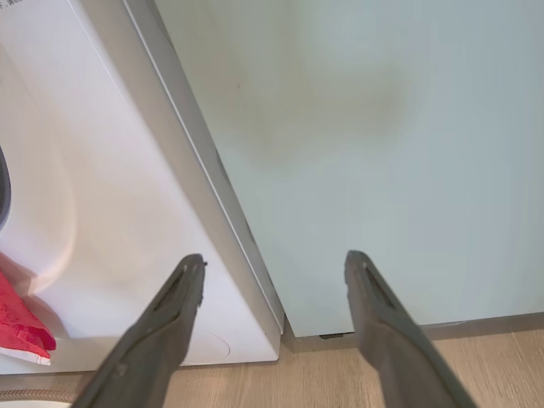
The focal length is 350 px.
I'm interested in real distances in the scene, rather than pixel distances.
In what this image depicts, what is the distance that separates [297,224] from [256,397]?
314mm

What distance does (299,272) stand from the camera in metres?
0.350

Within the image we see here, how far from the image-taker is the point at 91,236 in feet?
1.050

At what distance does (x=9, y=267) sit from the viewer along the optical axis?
0.394 m

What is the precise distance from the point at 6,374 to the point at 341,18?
0.772 m

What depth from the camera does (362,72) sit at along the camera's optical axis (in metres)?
0.215

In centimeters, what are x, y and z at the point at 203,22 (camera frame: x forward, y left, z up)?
(19.9, 4.0, 10.5)

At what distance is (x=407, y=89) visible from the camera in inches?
8.73

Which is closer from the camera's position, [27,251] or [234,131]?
[234,131]

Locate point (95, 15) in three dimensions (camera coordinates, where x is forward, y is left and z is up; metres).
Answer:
(0.199, 0.103, 0.111)

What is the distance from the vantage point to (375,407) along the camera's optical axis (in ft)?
1.422

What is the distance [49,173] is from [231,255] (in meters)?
0.180

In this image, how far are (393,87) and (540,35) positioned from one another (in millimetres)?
87

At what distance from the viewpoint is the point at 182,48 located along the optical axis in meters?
0.209

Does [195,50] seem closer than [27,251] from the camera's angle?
Yes

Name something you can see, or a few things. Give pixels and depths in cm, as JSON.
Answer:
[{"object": "pale teal cabinet", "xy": [457, 129], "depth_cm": 24.0}, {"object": "washing machine", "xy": [67, 165], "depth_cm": 26.6}]

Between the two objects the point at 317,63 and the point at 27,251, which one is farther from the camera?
the point at 27,251

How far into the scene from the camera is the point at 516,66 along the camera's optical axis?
0.209 meters
